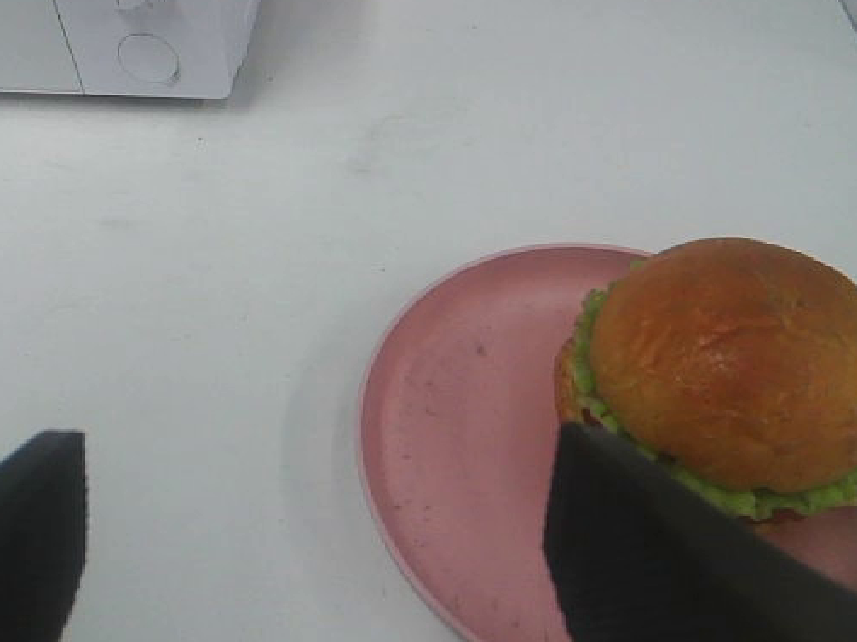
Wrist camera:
finger-to-round button at [149, 58] gap ... 428 mm
fingertips → the burger ... 218 mm
lens-to-pink plate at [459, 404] distance ... 395 mm
